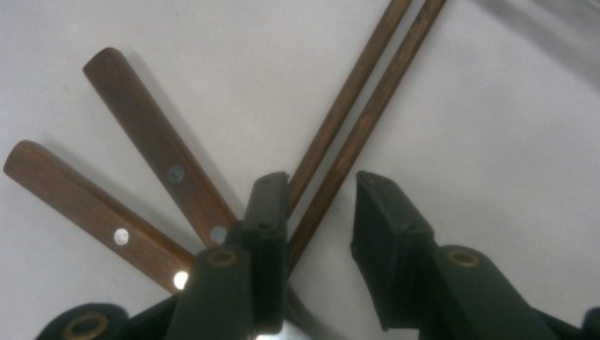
Check: the spot at (538, 130) nearer than 7 cm to camera? (Y/N)
Answer:
N
Is the spot at (462, 284) farther from the camera than the spot at (222, 87), or is it the other way around? Reply in plain English.
Answer:
Of the spot at (462, 284) and the spot at (222, 87), the camera is farther from the spot at (222, 87).
From where the camera stands, is the spot at (7, 332) or the spot at (421, 270) closer? Reply in plain English.
Answer:
Between the spot at (7, 332) and the spot at (421, 270), the one that comes first in depth is the spot at (421, 270).
How much distance separates the camera from the spot at (35, 286)? I need it in cm. Reply in plain English.
Answer:
From the viewpoint of this photo, the spot at (35, 286) is 13.6 cm away.
Give the depth of the spot at (329, 130) relative to the camera. I need it in cm. Reply in plain English.
Answer:
The spot at (329, 130) lies at roughly 13.0 cm from the camera.
